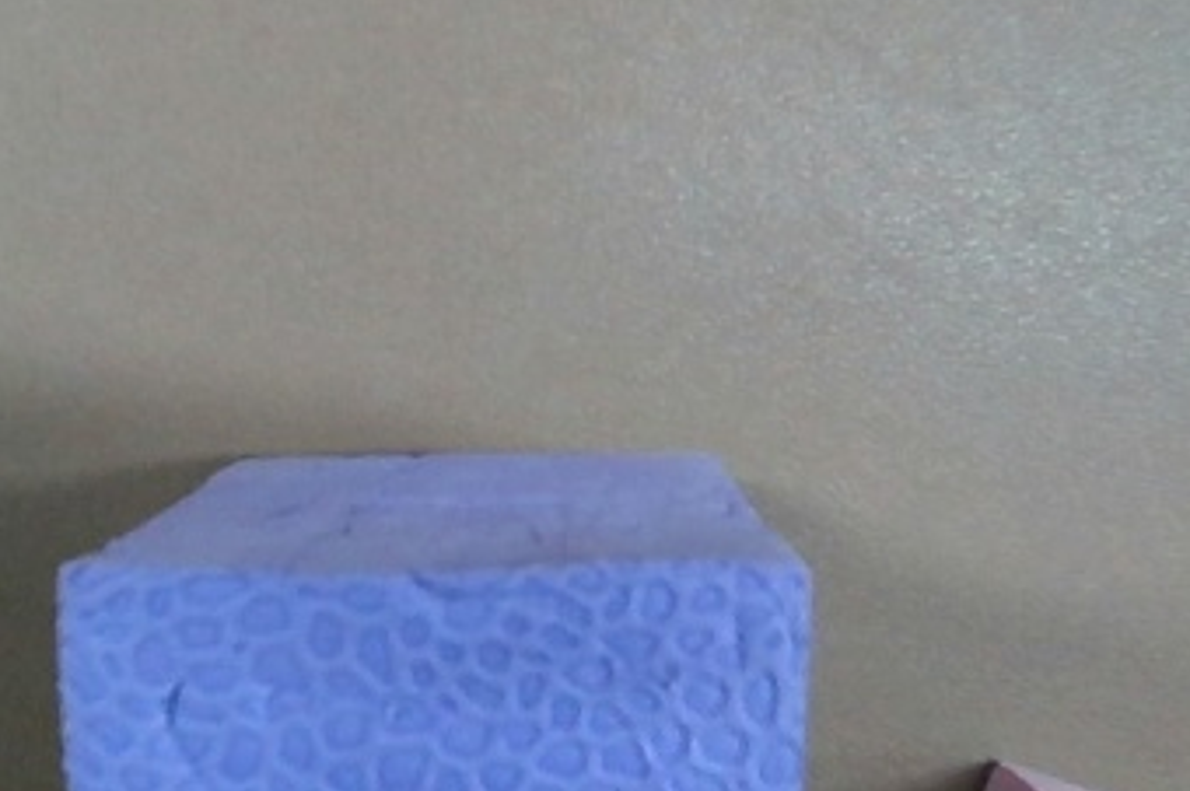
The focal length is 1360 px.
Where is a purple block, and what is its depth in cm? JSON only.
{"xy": [425, 726], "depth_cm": 10.4}
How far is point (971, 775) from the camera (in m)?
0.187
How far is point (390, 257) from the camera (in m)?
0.181
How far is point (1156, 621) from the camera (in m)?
0.189
